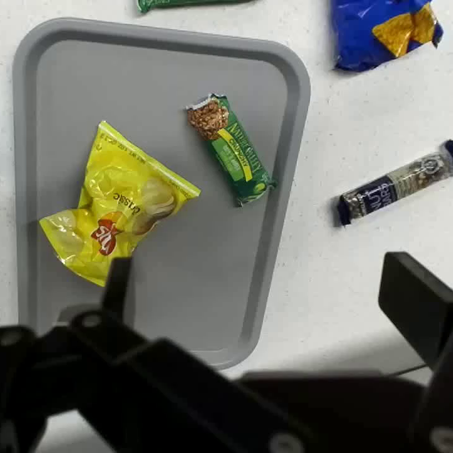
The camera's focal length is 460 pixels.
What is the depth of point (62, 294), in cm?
56.5
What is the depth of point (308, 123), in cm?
51.5
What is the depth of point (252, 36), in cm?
47.3
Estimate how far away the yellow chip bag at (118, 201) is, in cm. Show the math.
Real size ≈ 14.5 cm
Edge pixels: (70, 268), (150, 157)
Size in the image = √((150 - 70)² + (268 - 157)²) = 137 px
Distance = focal length · real size / size in the image = 460 · 14.5 / 137 = 48.7 cm
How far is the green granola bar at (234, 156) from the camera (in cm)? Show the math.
Real size ≈ 12.5 cm
Edge pixels: (201, 100), (258, 197)
Size in the image = √((258 - 201)² + (197 - 100)²) = 113 px
Distance = focal length · real size / size in the image = 460 · 12.5 / 113 = 50.9 cm
